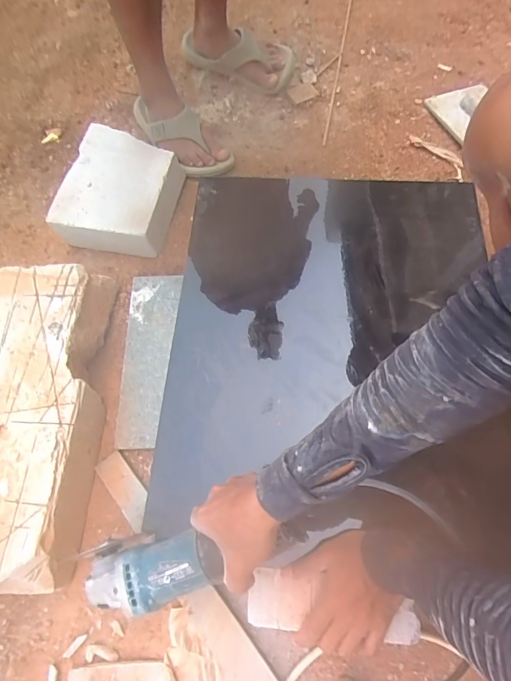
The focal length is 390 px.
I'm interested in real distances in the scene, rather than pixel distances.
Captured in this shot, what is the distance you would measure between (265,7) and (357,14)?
0.263 meters

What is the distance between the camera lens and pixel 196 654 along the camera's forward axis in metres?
0.490

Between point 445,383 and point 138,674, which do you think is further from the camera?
point 138,674

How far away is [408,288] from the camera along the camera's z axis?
0.582 m

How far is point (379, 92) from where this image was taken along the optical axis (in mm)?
921

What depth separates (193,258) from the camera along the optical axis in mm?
632

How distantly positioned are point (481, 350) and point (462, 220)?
0.454m

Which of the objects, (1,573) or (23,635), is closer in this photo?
(1,573)

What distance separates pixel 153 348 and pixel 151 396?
0.084 meters

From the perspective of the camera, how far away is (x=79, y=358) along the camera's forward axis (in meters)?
0.601

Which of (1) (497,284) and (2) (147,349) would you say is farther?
(2) (147,349)

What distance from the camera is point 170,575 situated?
1.276 feet

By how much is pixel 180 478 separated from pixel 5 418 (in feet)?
0.866

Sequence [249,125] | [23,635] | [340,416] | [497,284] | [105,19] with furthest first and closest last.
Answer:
1. [105,19]
2. [249,125]
3. [23,635]
4. [340,416]
5. [497,284]

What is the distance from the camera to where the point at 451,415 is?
283 mm

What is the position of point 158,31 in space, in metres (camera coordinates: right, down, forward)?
(-0.172, -0.548, 0.687)

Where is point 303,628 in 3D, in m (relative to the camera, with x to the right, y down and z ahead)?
(0.053, 0.317, 0.428)

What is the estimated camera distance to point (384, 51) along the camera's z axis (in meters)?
0.982

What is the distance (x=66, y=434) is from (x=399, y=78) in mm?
1060

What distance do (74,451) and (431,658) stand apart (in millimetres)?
533

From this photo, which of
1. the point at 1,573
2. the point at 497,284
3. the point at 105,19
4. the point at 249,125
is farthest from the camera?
the point at 105,19

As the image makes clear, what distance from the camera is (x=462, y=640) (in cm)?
29.3

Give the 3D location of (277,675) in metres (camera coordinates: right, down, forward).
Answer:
(0.027, 0.414, 0.478)
